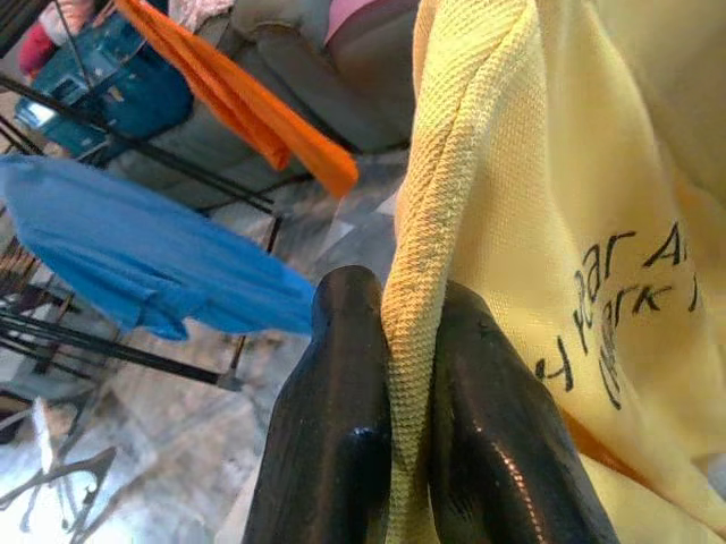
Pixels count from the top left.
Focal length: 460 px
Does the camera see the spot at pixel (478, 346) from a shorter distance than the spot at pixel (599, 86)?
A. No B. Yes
B. Yes
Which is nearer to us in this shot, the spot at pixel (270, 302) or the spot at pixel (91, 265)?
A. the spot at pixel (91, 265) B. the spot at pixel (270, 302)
A. the spot at pixel (91, 265)
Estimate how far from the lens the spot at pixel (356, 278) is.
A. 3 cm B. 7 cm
B. 7 cm
